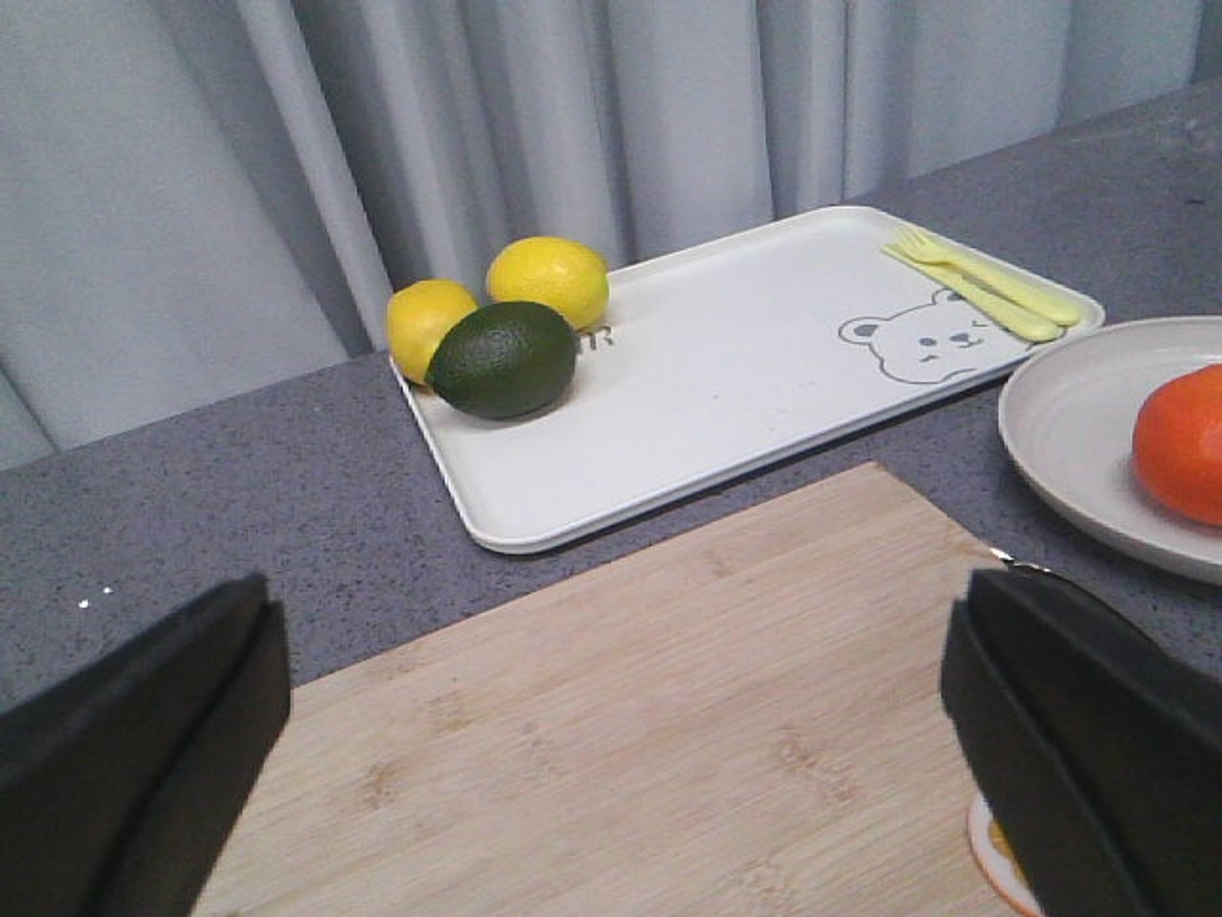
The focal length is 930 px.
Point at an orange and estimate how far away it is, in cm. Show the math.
Pixel: (1177, 430)
Edge pixels: (1177, 379), (1177, 511)
Span in the image = 511 − 379 = 132 px
Actual span ≈ 5.5 cm
Distance = focal length × actual span / span in the image = 930 × 5.5 / 132 = 38.8 cm
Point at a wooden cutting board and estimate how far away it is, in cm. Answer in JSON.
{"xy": [697, 726], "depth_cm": 32.9}
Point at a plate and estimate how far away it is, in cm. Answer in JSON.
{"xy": [1066, 409], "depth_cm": 46.4}
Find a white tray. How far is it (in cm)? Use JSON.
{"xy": [766, 342], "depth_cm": 57.4}
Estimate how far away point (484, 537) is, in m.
0.44
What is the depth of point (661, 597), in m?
0.39
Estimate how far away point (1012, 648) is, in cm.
8.7
